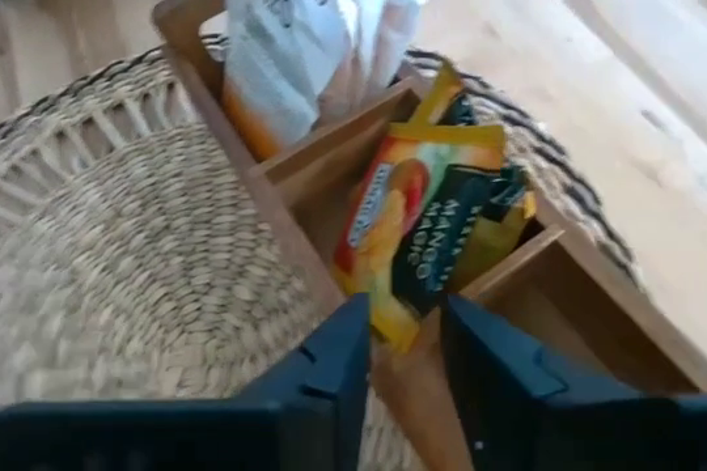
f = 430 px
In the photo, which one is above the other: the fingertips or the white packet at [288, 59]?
In the photo, the white packet at [288, 59] is above the fingertips.
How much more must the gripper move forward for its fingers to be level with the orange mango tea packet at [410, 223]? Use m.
The approach-axis offset between the TCP and the orange mango tea packet at [410, 223] is 0.029 m.
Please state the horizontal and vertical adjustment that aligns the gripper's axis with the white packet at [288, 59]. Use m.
For the TCP to aim directly at the white packet at [288, 59], the required in-plane correction is 0.042 m left and 0.062 m up.
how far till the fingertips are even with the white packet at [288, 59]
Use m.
Ignoring sideways offset, the white packet at [288, 59] is ahead of the fingertips along the approach axis by 0.072 m.
